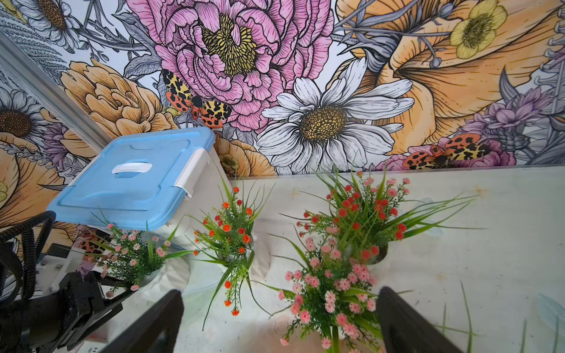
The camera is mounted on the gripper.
Operator: Find the depth of pixel (x=463, y=310). Use cm.
Robot: 29.4
Operator: What's the distance from my viewpoint to pixel (x=167, y=73), in cm?
Robot: 41.1
Operator: Is the distance from the camera to pixel (x=167, y=61) smaller than the distance from the camera to pixel (x=347, y=248)? True or false?
Robot: false
